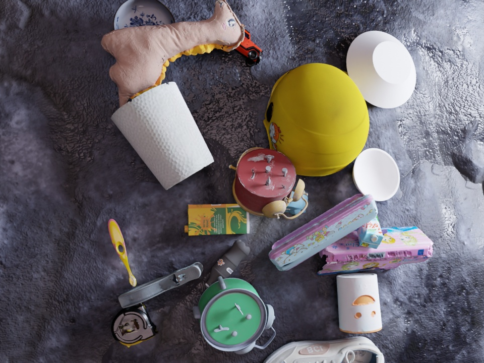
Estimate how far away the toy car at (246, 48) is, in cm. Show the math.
Opposite edges: (245, 30), (250, 66)
Physical span ≈ 7.4 cm
Span in the image = sqrt((250 - 245)^2 + (66 - 30)^2) = 36 px
Focal length ≈ 460 px
Distance from the camera = focal length * physical span / span in the image = 460 * 7.4 / 36 = 94.6 cm
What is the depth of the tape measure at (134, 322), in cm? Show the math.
Opposite edges: (112, 335), (149, 317)
Physical span ≈ 7.6 cm
Span in the image = sqrt((149 - 112)^2 + (335 - 317)^2) = 41 px
Distance from the camera = focal length * physical span / span in the image = 460 * 7.6 / 41 = 85.3 cm
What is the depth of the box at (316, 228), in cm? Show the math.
Opposite edges: (271, 262), (373, 199)
Physical span ≈ 22.3 cm
Span in the image = sqrt((373 - 271)^2 + (262 - 199)^2) = 120 px
Distance from the camera = focal length * physical span / span in the image = 460 * 22.3 / 120 = 85.5 cm
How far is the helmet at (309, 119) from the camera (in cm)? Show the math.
Opposite edges: (316, 62), (316, 176)
Physical span ≈ 22.2 cm
Span in the image = 176 - 62 = 114 px
Distance from the camera = focal length * physical span / span in the image = 460 * 22.2 / 114 = 89.6 cm
